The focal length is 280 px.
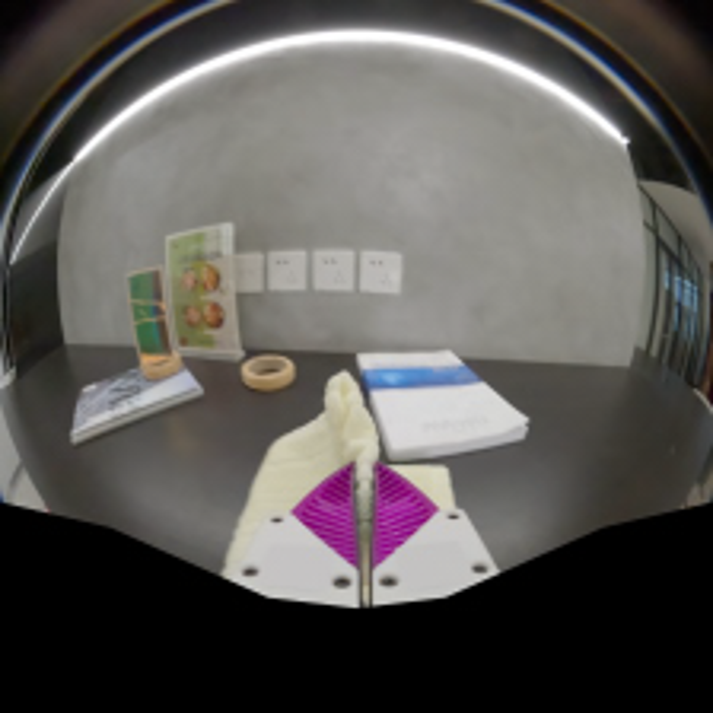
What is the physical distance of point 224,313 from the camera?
56.6 centimetres

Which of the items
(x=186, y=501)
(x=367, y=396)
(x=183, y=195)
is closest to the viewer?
(x=186, y=501)

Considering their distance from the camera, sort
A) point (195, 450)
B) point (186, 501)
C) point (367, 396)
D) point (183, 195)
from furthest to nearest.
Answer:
point (183, 195) > point (367, 396) > point (195, 450) > point (186, 501)

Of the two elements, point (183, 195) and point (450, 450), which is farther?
point (183, 195)

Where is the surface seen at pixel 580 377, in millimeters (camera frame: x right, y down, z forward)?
(580, 56, 542)

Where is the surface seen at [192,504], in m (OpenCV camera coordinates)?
(-0.180, 0.163, 0.231)

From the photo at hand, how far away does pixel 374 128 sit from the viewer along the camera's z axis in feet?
1.504

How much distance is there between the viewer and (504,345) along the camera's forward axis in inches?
24.60

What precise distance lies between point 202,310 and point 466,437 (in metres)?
0.593

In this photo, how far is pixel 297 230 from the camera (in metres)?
0.550

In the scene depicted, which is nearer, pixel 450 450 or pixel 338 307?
pixel 450 450

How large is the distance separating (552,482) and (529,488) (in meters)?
0.040

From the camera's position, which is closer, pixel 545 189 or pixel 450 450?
pixel 450 450

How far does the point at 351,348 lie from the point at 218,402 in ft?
1.061

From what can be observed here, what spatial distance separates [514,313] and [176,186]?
92.0 centimetres

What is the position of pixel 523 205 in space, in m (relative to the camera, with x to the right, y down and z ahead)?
(0.397, -0.358, 0.499)

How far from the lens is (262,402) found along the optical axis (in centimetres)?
44.1

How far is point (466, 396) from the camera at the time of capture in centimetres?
43.1

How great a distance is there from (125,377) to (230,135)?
626mm

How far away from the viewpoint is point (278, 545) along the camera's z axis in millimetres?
75

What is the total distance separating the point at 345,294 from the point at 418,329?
182 millimetres

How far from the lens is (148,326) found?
446mm

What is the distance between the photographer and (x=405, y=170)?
0.495 m
